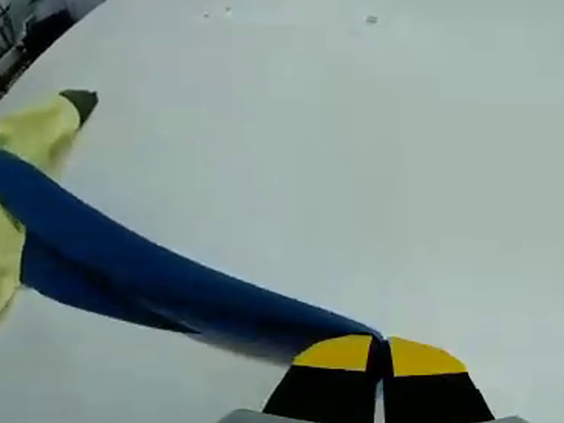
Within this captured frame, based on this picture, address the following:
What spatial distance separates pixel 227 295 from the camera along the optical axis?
5.72 inches

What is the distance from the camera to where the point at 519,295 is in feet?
0.469

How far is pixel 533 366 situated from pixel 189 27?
0.495 metres

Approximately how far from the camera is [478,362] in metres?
0.133

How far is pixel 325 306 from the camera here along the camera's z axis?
16.7 cm

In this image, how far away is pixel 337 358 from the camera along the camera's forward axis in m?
0.091

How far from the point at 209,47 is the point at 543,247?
0.371 meters

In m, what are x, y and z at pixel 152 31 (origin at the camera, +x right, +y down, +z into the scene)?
(-0.208, -0.248, 0.399)

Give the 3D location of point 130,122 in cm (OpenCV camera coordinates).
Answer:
(-15.1, -7.9, 28.4)

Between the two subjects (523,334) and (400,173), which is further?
(400,173)

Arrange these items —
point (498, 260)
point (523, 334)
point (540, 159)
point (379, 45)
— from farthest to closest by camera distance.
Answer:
point (379, 45) > point (540, 159) > point (498, 260) > point (523, 334)

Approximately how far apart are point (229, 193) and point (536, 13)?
1.658ft

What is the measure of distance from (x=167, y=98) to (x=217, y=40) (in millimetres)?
103

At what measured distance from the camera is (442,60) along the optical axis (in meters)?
0.258

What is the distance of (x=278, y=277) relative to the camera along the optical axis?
18.1 centimetres

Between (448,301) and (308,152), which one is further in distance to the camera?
(308,152)

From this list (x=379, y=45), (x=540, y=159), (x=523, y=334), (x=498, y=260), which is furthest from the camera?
(x=379, y=45)

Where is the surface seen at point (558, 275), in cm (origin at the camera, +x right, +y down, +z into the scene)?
(16.1, 4.4, 14.1)

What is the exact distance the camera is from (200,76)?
0.300m

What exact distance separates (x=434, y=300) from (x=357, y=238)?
0.056m

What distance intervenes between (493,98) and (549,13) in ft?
1.067

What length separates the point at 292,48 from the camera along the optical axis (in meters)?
0.300
